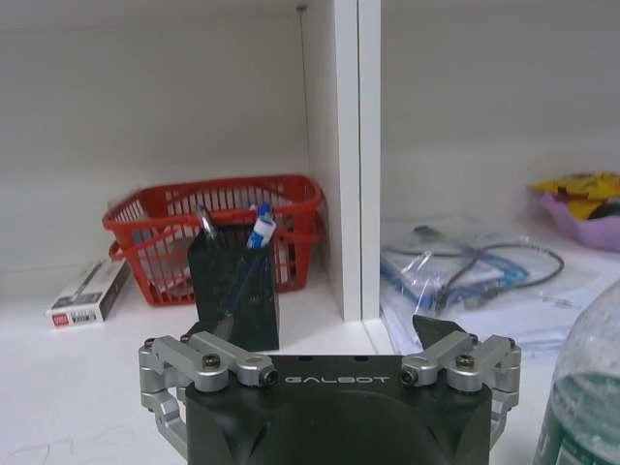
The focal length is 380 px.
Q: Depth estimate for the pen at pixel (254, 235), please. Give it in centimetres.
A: 32.8
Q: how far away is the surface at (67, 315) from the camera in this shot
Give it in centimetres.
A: 42.5
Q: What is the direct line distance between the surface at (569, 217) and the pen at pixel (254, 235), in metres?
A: 0.466
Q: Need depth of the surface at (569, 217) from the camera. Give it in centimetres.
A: 53.3
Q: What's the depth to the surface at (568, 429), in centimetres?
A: 17.3
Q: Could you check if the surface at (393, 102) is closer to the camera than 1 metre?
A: Yes.
